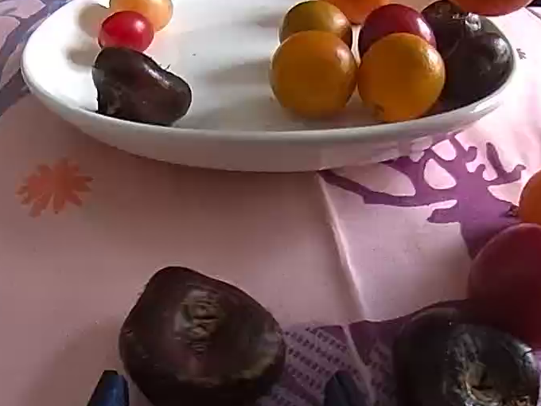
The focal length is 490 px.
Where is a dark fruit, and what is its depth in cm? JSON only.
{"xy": [202, 350], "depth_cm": 12.2}
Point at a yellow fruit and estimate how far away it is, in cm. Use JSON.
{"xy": [313, 67], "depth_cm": 18.1}
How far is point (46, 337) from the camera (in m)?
0.147
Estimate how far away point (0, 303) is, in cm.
15.7
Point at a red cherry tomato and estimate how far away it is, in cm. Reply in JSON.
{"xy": [132, 30], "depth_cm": 24.2}
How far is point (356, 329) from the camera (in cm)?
14.5
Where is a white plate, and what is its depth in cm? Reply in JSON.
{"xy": [220, 41], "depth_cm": 26.7}
